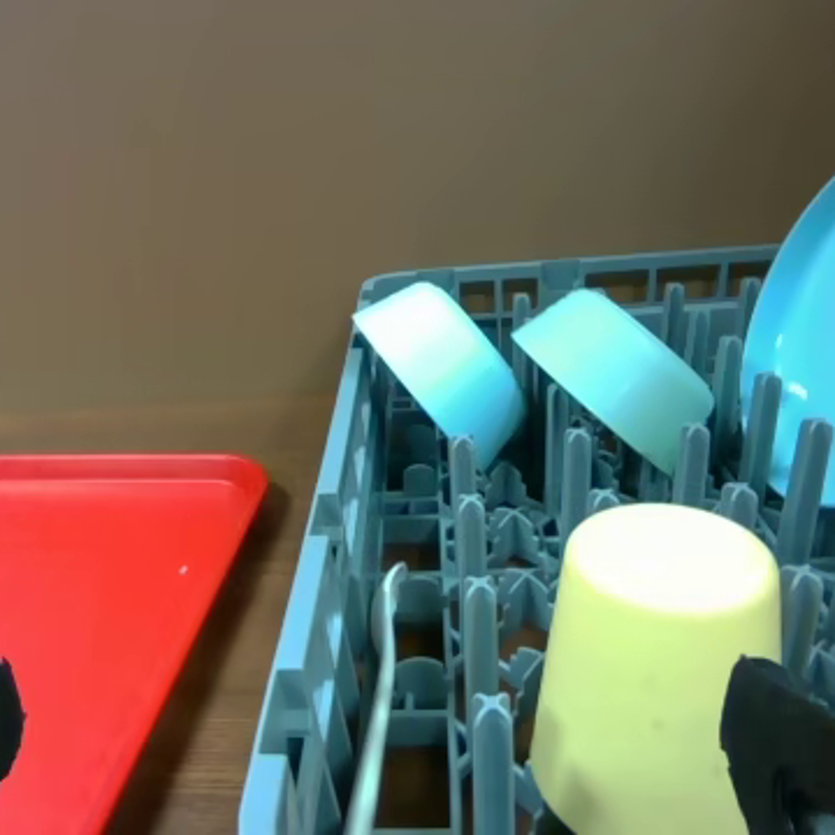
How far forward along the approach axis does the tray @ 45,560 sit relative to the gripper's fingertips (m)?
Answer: 0.303 m in the pointing direction.
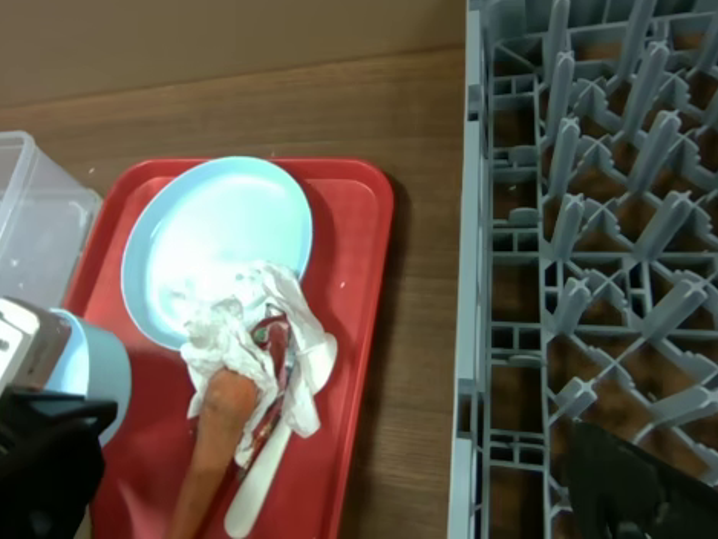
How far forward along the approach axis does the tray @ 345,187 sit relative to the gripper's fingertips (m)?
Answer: 0.353 m in the pointing direction.
